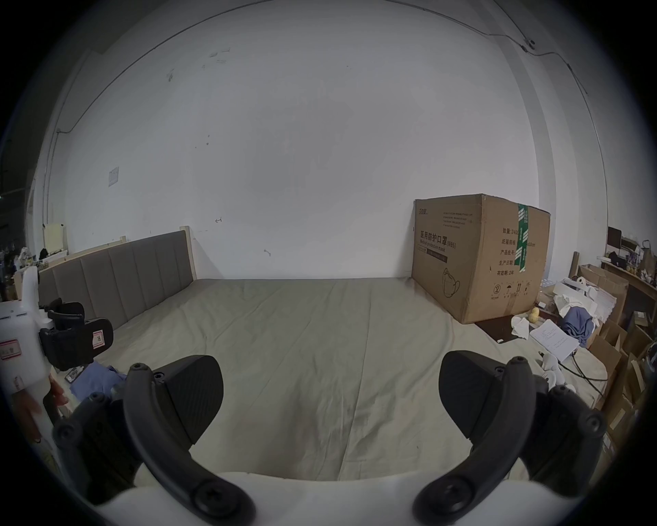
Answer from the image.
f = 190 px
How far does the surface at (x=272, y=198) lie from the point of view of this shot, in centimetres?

Its depth is about 109.3 centimetres.

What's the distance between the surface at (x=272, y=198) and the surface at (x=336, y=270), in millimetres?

I'd say 589 millimetres.

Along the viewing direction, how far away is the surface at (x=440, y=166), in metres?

Close to 1.025 metres.

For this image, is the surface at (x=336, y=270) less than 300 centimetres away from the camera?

Yes

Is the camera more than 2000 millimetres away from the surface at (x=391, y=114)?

No

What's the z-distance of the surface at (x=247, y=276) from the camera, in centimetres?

Looks like 121.3 centimetres.

